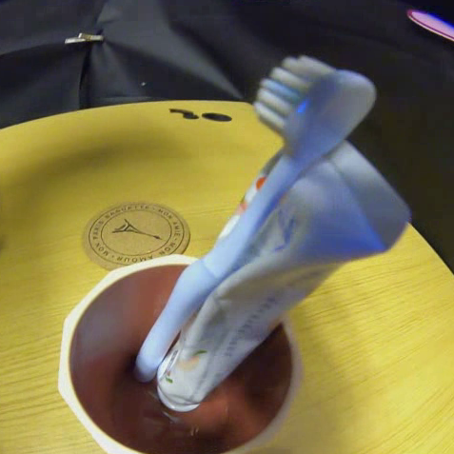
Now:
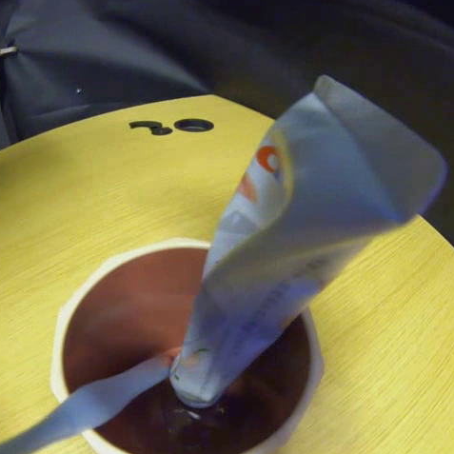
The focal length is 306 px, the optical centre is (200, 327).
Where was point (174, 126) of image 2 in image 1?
[202, 116]
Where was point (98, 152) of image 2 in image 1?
[139, 123]
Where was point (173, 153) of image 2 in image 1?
[190, 130]
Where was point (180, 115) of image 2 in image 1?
[210, 111]
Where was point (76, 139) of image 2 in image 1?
[128, 114]
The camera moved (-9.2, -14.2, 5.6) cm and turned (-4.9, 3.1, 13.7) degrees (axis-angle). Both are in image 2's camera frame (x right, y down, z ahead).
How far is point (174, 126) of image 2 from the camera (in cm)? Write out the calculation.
Match in image 1: (202, 116)
Lens distortion: too large to triangulate
Estimated depth ≈ 33.8 cm
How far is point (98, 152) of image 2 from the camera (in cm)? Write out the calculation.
Match in image 1: (139, 123)
Lens distortion: too large to triangulate
Estimated depth ≈ 30.1 cm
